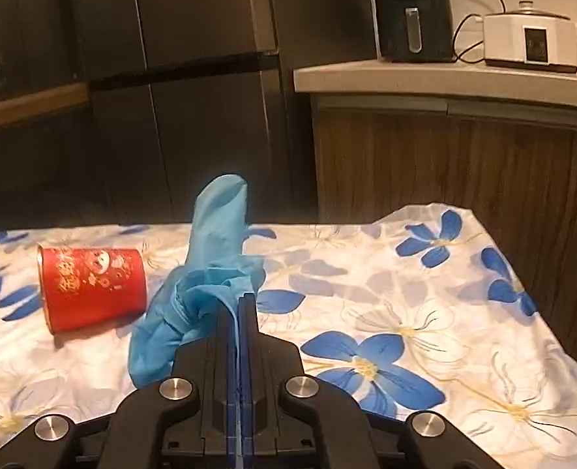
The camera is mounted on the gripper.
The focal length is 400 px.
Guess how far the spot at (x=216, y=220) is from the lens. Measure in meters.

0.17

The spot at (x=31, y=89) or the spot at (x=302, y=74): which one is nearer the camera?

spot at (x=302, y=74)

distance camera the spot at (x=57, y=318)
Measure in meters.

0.26

